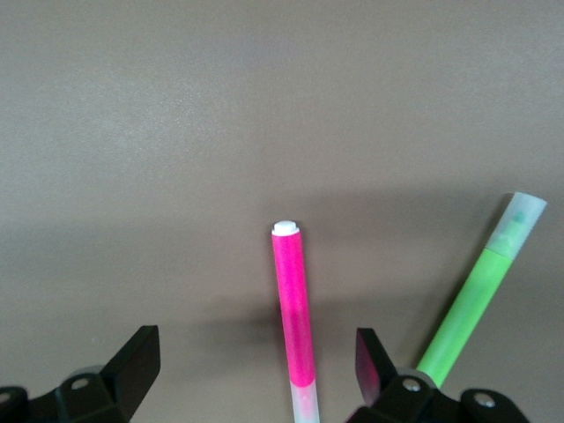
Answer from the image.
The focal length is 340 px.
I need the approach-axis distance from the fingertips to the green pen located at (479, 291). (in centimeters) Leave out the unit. 2.3
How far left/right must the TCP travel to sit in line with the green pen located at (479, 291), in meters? right: 0.119
